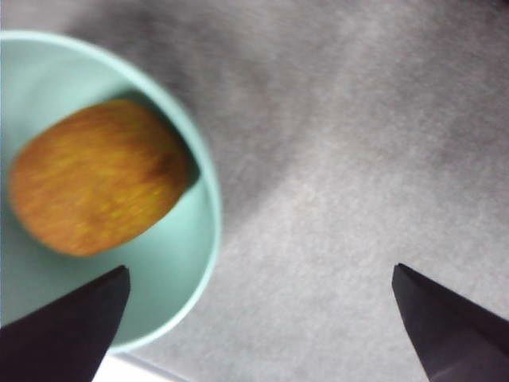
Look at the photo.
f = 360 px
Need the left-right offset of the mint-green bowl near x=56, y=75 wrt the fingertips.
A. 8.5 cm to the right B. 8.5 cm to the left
B. 8.5 cm to the left
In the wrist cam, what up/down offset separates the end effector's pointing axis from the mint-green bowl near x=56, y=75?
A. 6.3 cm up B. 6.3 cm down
A. 6.3 cm up
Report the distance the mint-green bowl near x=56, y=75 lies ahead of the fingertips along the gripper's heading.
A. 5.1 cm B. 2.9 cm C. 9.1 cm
A. 5.1 cm
